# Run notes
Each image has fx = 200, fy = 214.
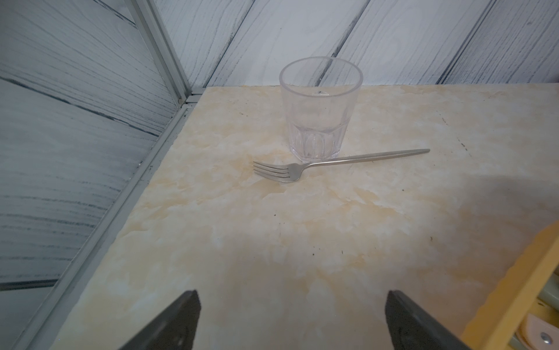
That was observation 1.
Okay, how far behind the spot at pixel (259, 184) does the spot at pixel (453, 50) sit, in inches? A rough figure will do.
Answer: Depth difference is 4 inches.
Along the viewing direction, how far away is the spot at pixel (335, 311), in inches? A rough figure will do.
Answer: The spot at pixel (335, 311) sits about 6 inches away.
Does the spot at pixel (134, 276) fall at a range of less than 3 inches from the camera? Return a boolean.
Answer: False
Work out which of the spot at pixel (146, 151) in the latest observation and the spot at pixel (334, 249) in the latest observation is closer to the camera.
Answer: It looks like the spot at pixel (334, 249) in the latest observation is nearer.
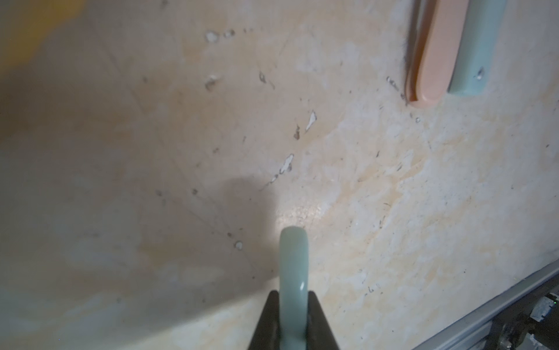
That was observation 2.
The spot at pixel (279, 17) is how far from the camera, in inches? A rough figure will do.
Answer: 3 inches or so.
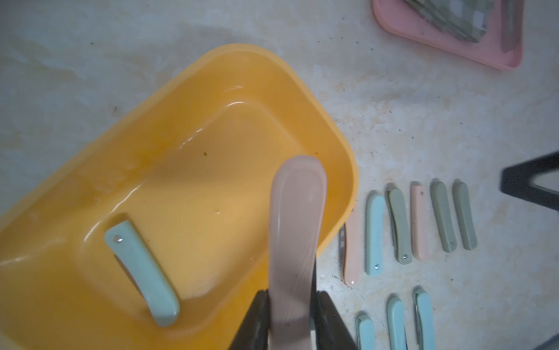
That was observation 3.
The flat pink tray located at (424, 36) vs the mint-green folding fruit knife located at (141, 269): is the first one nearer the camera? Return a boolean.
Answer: False
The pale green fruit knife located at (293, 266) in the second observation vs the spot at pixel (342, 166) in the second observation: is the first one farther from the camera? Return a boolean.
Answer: False
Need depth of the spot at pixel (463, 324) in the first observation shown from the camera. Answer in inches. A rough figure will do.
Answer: The spot at pixel (463, 324) in the first observation shown sits about 6 inches away.
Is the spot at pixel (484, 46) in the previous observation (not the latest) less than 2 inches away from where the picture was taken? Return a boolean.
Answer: False
